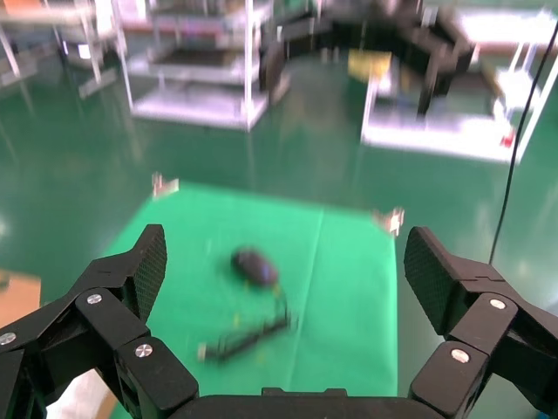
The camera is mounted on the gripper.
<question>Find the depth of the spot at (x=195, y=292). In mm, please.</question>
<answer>Approx. 652 mm.</answer>
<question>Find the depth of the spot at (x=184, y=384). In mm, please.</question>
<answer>Approx. 77 mm.</answer>
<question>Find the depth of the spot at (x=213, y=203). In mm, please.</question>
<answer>Approx. 832 mm.</answer>
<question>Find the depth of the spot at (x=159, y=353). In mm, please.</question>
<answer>Approx. 84 mm.</answer>
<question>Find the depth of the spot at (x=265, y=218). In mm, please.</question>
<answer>Approx. 799 mm.</answer>
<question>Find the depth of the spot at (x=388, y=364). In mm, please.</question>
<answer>Approx. 565 mm.</answer>
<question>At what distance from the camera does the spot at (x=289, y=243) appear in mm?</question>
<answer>Approx. 749 mm.</answer>
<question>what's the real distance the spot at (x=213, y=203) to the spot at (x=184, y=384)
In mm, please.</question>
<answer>Approx. 767 mm.</answer>
